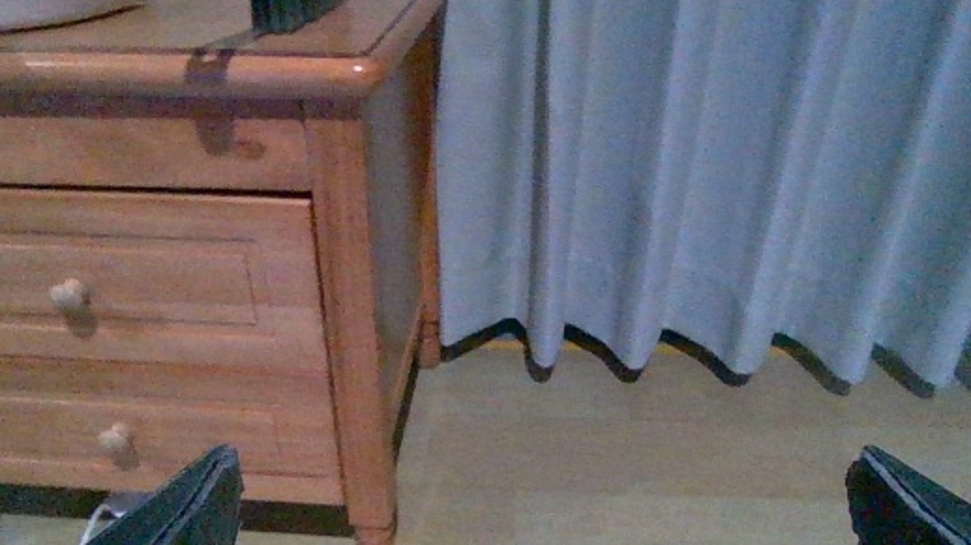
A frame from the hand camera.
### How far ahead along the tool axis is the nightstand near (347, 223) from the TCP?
0.389 metres

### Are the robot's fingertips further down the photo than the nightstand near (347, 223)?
Yes

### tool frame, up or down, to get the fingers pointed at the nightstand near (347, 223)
Down

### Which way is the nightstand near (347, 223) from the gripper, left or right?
Left

